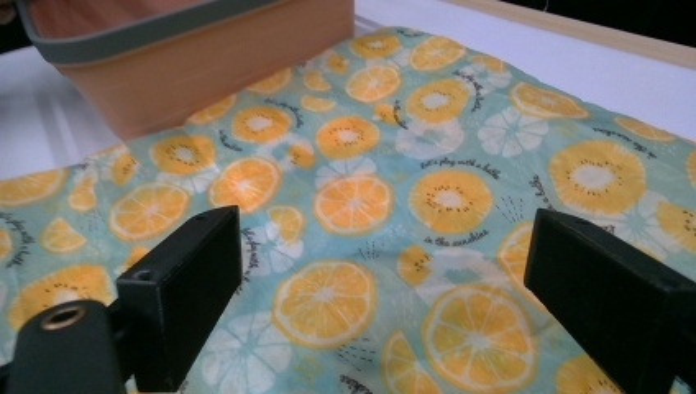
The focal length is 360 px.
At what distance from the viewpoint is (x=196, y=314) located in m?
0.072

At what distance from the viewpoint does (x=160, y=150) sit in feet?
0.869

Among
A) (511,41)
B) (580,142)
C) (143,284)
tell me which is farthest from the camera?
(511,41)

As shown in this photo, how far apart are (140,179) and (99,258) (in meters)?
0.060

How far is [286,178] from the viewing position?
0.805 feet

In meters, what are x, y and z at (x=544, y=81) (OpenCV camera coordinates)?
(0.168, -0.099, 0.303)

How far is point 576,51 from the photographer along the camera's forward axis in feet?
1.094

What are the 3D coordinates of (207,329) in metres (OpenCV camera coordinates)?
(-0.030, 0.029, 0.077)

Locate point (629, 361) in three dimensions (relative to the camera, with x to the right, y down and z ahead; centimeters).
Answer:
(5.4, 3.2, 6.8)

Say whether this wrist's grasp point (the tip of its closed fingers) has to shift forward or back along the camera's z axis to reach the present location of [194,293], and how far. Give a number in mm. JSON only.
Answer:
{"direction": "back", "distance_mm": 41}

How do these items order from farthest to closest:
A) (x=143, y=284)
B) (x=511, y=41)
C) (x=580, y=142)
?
(x=511, y=41)
(x=580, y=142)
(x=143, y=284)

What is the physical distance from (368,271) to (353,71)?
0.196 m

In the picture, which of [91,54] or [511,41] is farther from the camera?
[511,41]

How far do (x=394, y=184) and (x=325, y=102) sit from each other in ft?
0.342

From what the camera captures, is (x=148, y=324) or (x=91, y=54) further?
(x=91, y=54)

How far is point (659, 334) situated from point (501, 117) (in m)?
0.203

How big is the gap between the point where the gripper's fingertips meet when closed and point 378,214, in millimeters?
107

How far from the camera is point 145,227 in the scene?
0.228 meters

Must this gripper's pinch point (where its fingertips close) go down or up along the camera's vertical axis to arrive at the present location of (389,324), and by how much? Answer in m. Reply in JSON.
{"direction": "down", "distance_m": 0.055}

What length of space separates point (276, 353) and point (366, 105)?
198 mm

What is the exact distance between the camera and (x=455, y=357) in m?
0.158

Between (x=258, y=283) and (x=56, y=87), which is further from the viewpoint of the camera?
(x=56, y=87)

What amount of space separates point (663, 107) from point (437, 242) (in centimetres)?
21.5

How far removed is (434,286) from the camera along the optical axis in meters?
0.182

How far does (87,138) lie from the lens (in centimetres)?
31.1

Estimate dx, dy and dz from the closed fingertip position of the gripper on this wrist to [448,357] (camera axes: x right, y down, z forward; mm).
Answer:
(36, 65, 46)

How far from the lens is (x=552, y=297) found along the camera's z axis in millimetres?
88
